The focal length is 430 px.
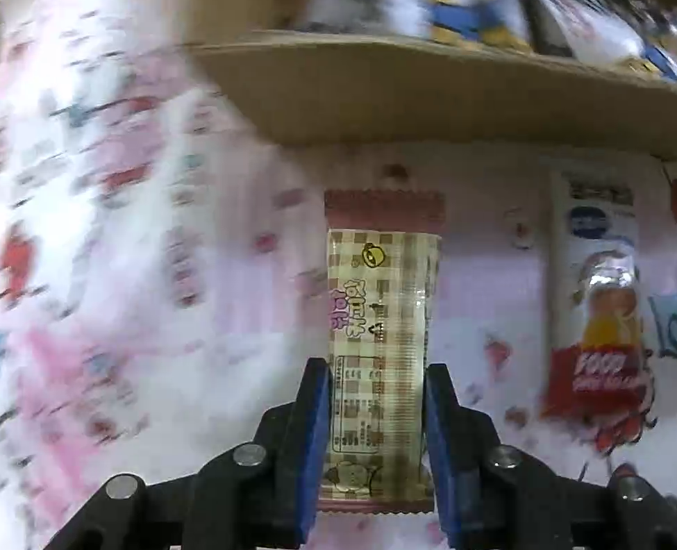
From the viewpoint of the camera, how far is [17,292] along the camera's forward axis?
0.507ft

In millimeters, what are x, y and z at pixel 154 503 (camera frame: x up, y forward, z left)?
(-43, 68, 36)

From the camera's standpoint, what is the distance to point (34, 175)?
0.568 feet

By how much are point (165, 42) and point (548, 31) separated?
0.18m

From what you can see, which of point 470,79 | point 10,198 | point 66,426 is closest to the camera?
point 470,79

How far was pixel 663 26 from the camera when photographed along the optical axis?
0.13 meters

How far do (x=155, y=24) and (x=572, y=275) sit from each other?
235mm

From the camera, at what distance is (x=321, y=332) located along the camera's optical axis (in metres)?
0.15

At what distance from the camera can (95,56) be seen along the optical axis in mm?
186

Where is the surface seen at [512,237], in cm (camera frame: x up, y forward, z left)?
(1.4, 15.6, -6.7)

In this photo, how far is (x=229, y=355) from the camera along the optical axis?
149mm

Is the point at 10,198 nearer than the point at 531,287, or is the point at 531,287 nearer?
the point at 531,287

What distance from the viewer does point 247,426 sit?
14.4 centimetres

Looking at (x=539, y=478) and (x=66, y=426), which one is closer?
(x=539, y=478)

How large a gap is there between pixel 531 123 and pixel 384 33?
5.8cm

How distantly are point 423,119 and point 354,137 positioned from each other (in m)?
0.04

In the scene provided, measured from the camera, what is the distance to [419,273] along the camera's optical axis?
0.380 feet

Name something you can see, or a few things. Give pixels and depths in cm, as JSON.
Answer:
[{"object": "cardboard box", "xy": [512, 93], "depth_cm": 9.2}, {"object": "checked beige snack packet", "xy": [381, 322], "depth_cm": 11.2}]
